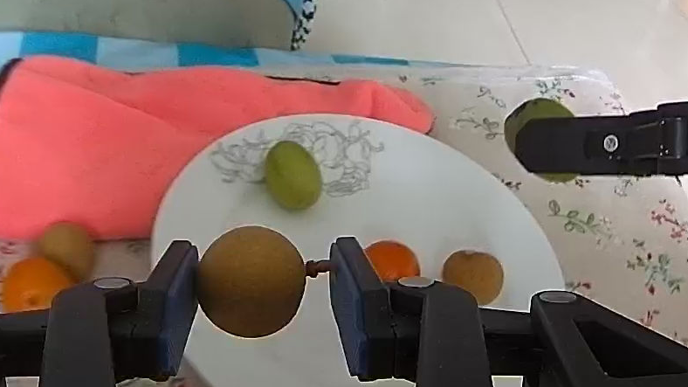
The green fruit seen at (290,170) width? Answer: A grasp on the green fruit seen at (290,170) requires a jaw opening of about 1.1 inches.
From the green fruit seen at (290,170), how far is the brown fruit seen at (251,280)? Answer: Measured in 3D, the distance from the green fruit seen at (290,170) to the brown fruit seen at (251,280) is 7.4 inches.
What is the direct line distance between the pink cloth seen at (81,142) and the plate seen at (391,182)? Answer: As the crow flies, the pink cloth seen at (81,142) to the plate seen at (391,182) is 6.7 inches.
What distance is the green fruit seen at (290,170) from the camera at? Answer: In this image, the depth of the green fruit seen at (290,170) is roughly 12.7 inches.
